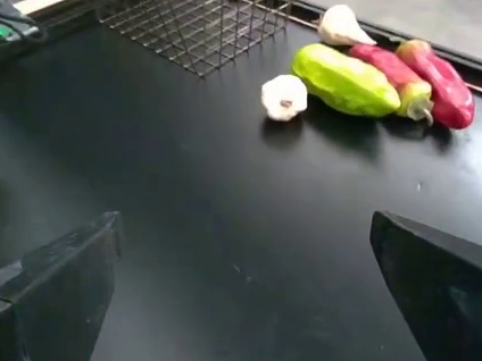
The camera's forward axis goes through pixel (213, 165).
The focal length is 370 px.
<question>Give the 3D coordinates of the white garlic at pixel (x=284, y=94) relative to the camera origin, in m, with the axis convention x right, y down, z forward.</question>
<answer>0.063, -0.067, 0.354</answer>
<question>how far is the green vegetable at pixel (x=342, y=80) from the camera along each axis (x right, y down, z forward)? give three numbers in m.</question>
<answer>0.118, -0.080, 0.351</answer>
